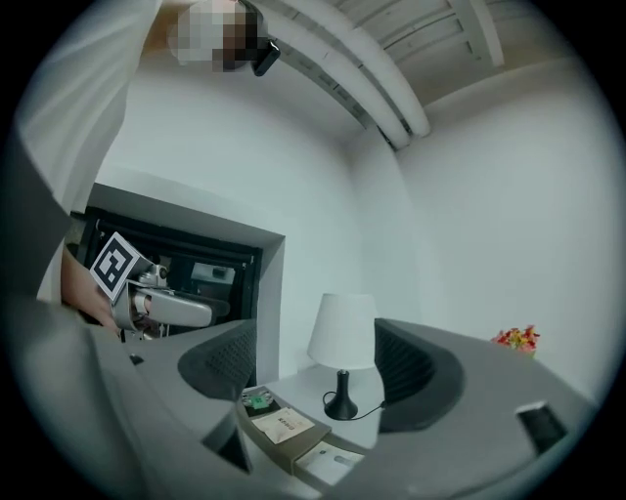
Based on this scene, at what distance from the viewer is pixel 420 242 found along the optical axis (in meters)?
0.798

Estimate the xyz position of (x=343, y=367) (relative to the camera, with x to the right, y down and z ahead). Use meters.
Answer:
(0.063, 0.257, 0.259)

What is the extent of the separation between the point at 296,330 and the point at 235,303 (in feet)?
1.300

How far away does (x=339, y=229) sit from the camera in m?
0.945

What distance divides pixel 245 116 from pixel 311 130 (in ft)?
1.933

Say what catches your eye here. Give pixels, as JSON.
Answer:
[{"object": "green packet", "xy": [257, 398]}]

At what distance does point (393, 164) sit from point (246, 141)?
3.319 feet

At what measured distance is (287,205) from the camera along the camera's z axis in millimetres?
709

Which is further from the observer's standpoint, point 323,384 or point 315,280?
point 315,280

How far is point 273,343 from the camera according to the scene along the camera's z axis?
0.553 metres

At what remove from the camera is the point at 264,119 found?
2.458 ft

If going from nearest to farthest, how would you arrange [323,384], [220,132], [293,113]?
[323,384], [220,132], [293,113]

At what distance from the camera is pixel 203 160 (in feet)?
1.572

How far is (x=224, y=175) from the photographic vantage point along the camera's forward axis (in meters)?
0.531

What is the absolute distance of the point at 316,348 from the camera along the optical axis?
31.6cm

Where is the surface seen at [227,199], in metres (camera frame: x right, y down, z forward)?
(-0.341, -0.187, 0.516)

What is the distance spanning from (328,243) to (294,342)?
1.748 feet

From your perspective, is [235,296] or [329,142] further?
[329,142]
